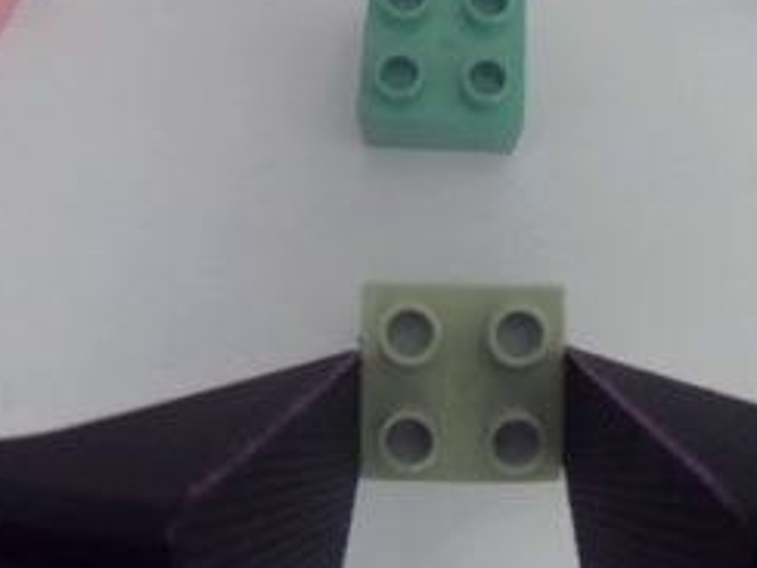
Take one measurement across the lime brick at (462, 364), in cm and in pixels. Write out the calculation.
Actual size ~ 2.9 cm
Edge pixels: (462, 287), (462, 479)
Size in the image = 479 - 287 = 192 px
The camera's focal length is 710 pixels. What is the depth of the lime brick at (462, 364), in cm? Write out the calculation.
Depth = focal length * actual size / size in the image = 710 * 2.9 / 192 = 10.7 cm
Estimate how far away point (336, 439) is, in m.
0.084
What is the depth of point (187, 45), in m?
0.151
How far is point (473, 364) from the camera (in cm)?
10.0
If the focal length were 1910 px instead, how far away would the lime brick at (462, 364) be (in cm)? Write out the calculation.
Depth = focal length * actual size / size in the image = 1910 * 2.9 / 192 = 28.8 cm
